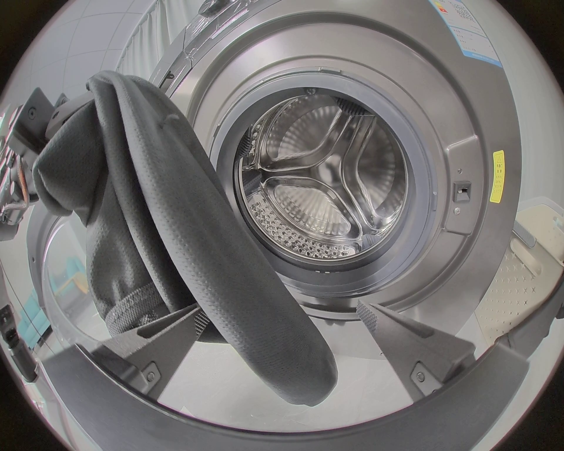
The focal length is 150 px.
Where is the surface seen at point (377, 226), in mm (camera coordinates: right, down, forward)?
(304, 5, 445)

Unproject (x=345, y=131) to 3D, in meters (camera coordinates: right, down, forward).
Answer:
(0.171, -0.253, 0.357)

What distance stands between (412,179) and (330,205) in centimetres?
36.0

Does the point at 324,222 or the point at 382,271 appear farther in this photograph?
the point at 324,222

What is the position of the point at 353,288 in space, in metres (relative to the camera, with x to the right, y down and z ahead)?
(0.111, 0.100, 0.217)

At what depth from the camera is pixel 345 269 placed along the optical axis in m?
0.273

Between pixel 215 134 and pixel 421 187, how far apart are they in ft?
0.879

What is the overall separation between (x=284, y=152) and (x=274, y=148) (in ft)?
0.137

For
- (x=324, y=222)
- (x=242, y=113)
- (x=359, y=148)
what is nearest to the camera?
(x=242, y=113)

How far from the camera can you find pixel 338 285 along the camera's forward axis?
0.232 m

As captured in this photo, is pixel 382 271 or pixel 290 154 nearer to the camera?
pixel 382 271

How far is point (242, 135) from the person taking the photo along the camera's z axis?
0.222m

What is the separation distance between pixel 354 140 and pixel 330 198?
18.9cm

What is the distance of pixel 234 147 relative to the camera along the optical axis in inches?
9.15

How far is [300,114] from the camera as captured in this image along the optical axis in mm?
399

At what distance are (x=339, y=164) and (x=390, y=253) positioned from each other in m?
0.303

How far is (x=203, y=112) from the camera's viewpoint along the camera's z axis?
0.623 ft

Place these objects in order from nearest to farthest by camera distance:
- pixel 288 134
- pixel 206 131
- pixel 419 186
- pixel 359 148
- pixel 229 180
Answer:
1. pixel 419 186
2. pixel 206 131
3. pixel 229 180
4. pixel 359 148
5. pixel 288 134

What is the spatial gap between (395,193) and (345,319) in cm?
36.7

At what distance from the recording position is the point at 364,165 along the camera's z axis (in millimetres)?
381

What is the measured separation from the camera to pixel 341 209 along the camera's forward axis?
0.475m

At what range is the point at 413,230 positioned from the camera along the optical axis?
14.2 cm
